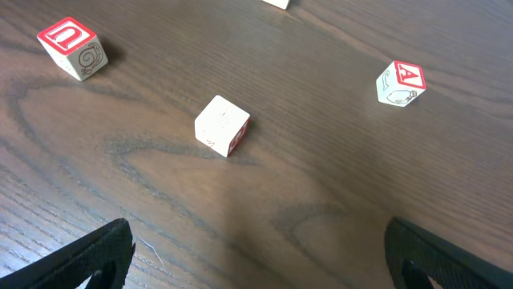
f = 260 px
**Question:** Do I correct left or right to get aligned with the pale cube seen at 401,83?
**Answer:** right

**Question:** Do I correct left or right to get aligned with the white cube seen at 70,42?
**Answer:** left

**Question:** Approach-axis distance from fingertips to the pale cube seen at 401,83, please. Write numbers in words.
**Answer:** seven inches

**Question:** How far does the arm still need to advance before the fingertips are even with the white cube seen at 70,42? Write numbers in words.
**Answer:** five inches

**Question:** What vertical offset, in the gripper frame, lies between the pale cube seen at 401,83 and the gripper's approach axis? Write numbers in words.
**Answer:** up: one inch

